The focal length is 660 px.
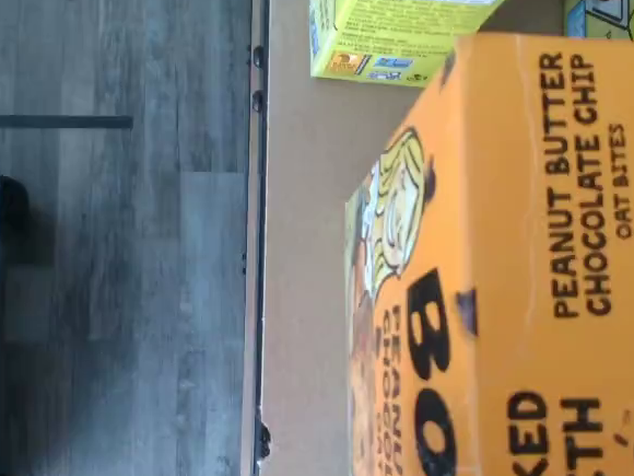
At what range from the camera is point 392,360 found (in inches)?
6.11

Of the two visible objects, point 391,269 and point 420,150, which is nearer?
point 420,150

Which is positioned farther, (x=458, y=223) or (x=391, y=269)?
(x=391, y=269)

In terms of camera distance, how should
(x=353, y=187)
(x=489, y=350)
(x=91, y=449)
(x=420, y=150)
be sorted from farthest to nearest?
(x=91, y=449) > (x=353, y=187) > (x=420, y=150) > (x=489, y=350)

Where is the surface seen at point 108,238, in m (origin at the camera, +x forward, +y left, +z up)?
(0.958, 0.301, 0.000)

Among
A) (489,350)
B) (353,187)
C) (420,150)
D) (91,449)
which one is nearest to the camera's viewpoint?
(489,350)

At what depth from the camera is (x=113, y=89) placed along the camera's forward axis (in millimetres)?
993

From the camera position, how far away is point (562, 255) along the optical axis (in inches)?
4.47

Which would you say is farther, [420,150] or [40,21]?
[40,21]

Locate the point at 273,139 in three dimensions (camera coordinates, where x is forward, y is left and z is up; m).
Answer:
(0.265, 0.017, 0.039)

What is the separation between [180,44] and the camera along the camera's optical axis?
1.014 meters

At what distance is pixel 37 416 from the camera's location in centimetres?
91.2

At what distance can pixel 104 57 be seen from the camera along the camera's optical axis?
100.0 centimetres

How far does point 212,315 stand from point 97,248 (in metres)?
0.190

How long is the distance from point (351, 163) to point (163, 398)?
749mm

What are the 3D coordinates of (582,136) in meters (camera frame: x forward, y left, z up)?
(0.117, -0.047, 0.018)

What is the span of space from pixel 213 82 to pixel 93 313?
385mm

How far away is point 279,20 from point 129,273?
0.740 meters

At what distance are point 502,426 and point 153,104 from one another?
0.956m

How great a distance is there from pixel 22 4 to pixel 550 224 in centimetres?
106.6

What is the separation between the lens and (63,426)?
2.996ft

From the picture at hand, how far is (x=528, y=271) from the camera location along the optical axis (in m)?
0.113

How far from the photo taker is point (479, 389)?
0.362ft
